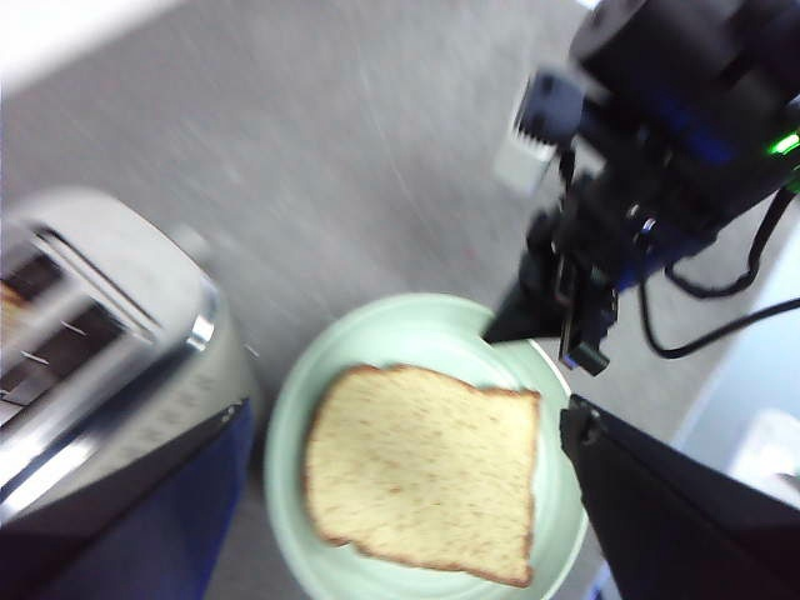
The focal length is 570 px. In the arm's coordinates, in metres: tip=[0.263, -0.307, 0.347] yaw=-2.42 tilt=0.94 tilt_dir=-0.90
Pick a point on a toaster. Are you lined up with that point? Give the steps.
Toaster: pixel (101, 325)
Spot straight below the gripper: (379, 589)
Offset right in the picture ≈ -0.159 m
Offset up in the picture ≈ 0.112 m
Picture right, in the arm's axes = (cos(yaw), sin(yaw)) = (cos(-2.42), sin(-2.42)) = (-0.751, -0.661)
Picture up, in the arm's axes = (-sin(yaw), cos(yaw)) = (0.661, -0.751)
Move = offset right × picture right + offset up × picture up = -0.159 × (-0.751, -0.661) + 0.112 × (0.661, -0.751) = (0.193, 0.021) m
New position = tip + move = (0.263, -0.307) + (0.193, 0.021) = (0.456, -0.286) m
Distance to move = √(0.193² + 0.021²) = 0.194 m
Lined up (within 0.02 m)? 0.194 ≥ 0.02, so no
